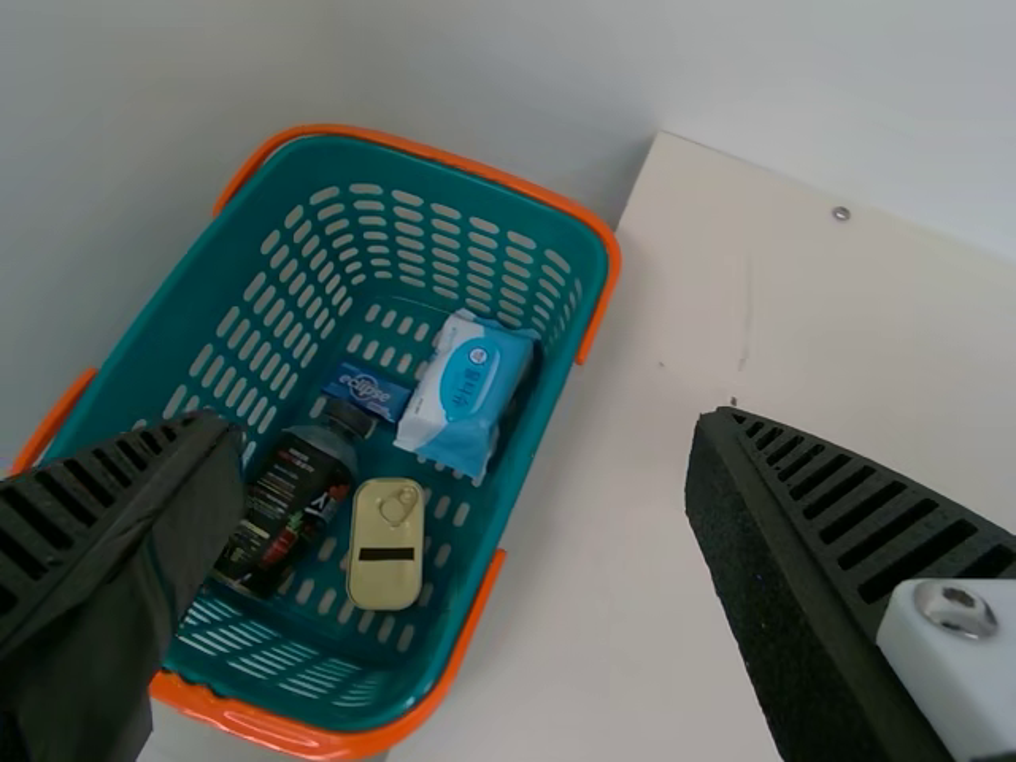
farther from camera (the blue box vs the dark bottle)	the blue box
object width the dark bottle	2.5 inches
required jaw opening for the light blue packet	3.0 inches
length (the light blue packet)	5.4 inches
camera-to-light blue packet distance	21.3 inches
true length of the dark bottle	6.3 inches
